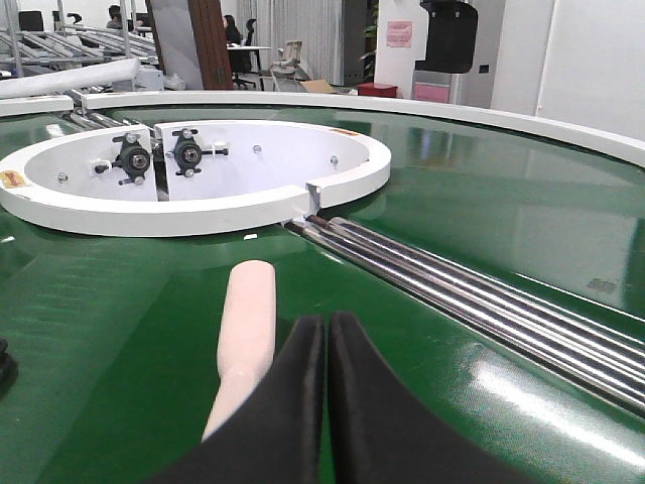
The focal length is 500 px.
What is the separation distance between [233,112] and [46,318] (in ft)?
3.81

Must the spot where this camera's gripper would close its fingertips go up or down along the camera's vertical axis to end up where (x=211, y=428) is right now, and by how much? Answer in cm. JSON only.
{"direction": "down", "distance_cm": 6.6}

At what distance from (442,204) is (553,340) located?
353 millimetres

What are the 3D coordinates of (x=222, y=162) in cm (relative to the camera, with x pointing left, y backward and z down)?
(22.6, -113.1, -14.0)

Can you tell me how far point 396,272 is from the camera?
0.54m

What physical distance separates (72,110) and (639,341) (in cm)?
144.9

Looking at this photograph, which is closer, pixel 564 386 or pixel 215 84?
pixel 564 386

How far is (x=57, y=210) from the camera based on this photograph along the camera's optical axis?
0.60m

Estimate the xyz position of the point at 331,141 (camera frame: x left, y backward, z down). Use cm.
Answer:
(-2.0, -105.2, -17.6)

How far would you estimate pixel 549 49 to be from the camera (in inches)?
128.26

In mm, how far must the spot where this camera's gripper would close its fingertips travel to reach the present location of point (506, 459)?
248

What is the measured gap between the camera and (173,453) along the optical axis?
30.9cm

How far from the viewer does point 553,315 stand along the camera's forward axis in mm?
466

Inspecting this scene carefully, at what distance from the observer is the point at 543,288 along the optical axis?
51.5 cm

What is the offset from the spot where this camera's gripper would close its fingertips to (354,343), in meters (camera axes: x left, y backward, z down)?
(-0.006, 0.019, -0.006)

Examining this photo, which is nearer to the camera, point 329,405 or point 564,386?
point 329,405

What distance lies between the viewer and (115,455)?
0.31 m

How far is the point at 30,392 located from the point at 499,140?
1.08 metres

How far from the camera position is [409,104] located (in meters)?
1.51

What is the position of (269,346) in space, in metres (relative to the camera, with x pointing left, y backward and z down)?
(0.033, -0.320, 0.078)

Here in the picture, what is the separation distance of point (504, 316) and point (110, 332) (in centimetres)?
35.0

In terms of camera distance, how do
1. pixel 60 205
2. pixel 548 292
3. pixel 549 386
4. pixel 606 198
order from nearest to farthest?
pixel 549 386, pixel 548 292, pixel 60 205, pixel 606 198

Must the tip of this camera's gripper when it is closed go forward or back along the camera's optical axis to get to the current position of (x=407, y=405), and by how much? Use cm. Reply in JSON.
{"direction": "back", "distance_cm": 4.2}

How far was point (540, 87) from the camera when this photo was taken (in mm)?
3354

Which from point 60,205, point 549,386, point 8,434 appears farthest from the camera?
point 60,205

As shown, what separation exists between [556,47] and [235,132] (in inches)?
112.22

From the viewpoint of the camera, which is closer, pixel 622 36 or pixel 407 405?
pixel 407 405
